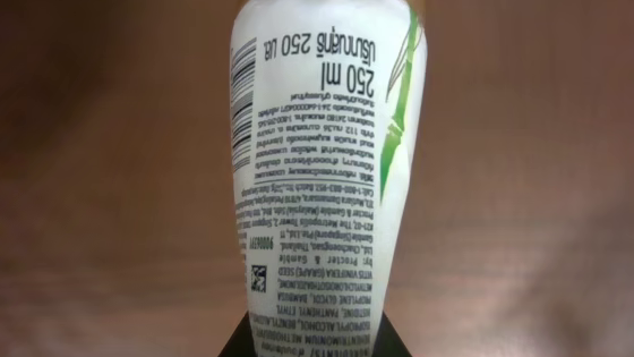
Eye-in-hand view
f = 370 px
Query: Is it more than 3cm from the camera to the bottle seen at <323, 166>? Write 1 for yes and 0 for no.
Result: 1
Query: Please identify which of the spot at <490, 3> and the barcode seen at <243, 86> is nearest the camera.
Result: barcode seen at <243, 86>
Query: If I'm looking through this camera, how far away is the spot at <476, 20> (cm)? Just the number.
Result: 30.2
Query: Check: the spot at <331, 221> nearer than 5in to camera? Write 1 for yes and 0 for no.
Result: 1
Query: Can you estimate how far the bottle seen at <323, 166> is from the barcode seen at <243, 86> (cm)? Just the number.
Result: 2.6
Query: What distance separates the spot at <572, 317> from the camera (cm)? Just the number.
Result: 30.3
